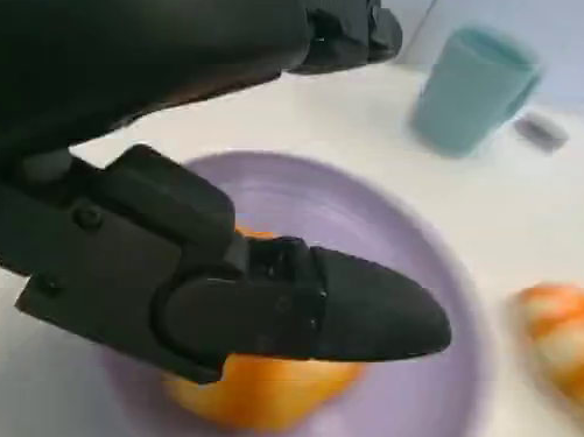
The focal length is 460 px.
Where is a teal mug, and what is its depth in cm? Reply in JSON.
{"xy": [473, 89], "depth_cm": 35.9}
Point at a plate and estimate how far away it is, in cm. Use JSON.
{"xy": [415, 241], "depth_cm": 28.0}
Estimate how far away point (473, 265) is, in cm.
30.5
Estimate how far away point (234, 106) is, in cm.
36.7
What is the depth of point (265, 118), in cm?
36.4
